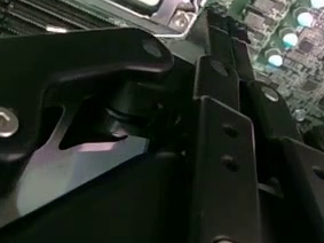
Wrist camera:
- How far is the surface at [243, 187] from me, looking through this camera in mm?
= 79
- How far is the surface at [285, 64] from me, looking through this camera in mm?
= 256
- How far is the surface at [141, 185] from me, looking through this camera in mm?
= 81
- How far is the surface at [321, 145] from me, looking through this camera in mm?
= 112
- How far is the surface at [105, 145] from me, looking through this camera in mm?
= 109
- How far is the surface at [169, 116] from me, looking through this camera in mm?
= 109
